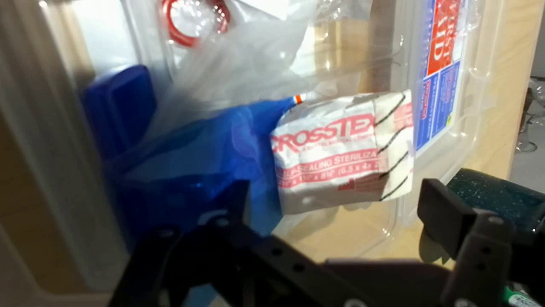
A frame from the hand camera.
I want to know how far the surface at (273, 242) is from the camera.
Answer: 95 millimeters
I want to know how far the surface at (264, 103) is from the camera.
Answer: 161 millimeters
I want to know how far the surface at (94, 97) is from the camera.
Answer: 110 millimeters
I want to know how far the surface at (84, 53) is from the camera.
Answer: 119 millimeters
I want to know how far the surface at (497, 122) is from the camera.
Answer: 384 millimeters
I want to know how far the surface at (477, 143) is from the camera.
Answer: 365 millimeters
